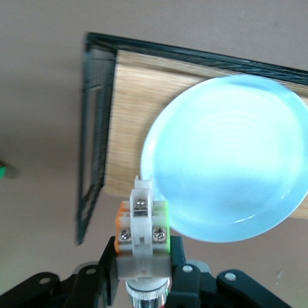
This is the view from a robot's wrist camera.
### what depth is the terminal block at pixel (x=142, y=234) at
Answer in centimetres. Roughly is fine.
Close to 13 centimetres.

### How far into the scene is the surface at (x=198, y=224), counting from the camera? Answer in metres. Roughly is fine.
Roughly 0.29 metres.

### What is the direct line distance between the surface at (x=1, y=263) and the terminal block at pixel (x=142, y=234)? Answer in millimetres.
Just about 530 millimetres.

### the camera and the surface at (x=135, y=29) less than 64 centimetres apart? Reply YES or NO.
YES

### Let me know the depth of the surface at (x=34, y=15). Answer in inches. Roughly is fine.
Estimated at 14 inches.

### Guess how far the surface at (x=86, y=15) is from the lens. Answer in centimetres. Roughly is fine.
It's roughly 36 centimetres from the lens.

